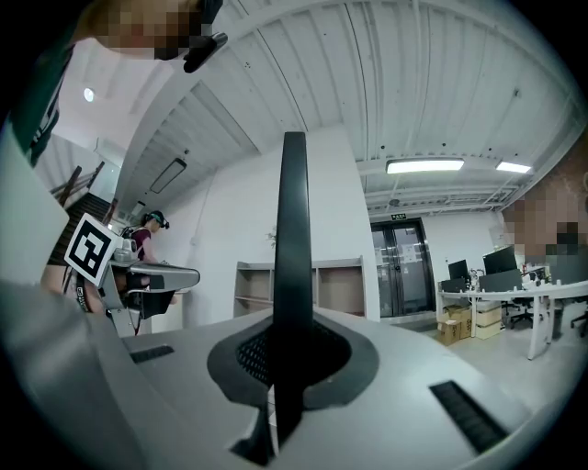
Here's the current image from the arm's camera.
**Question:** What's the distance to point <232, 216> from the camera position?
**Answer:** 226.8 centimetres

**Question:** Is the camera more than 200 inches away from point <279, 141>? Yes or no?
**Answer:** No

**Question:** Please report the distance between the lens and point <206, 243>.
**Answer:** 232.4 centimetres

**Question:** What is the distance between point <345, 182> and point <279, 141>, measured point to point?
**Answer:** 175.8 centimetres

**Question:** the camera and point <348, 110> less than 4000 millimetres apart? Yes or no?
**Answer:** Yes

